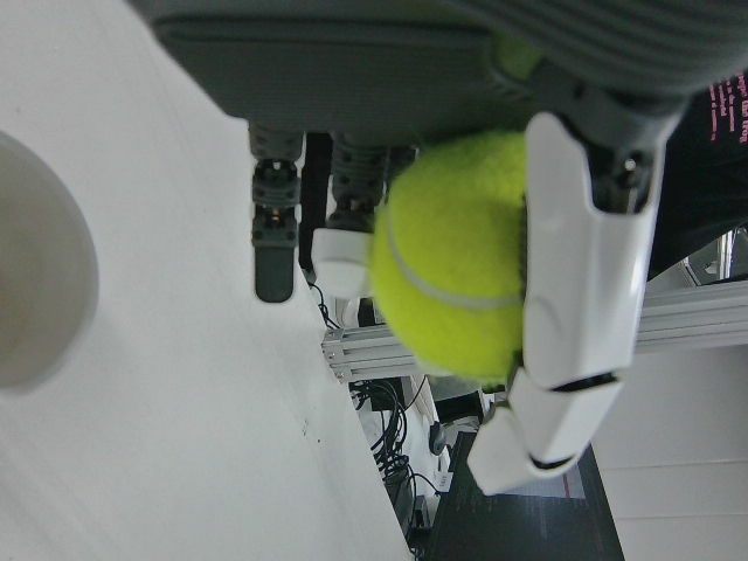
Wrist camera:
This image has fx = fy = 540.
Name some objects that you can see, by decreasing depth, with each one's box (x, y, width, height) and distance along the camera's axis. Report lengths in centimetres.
1. black computer monitor: [425, 432, 199, 129]; 99.6 cm
2. white cup: [0, 132, 98, 255]; 22.2 cm

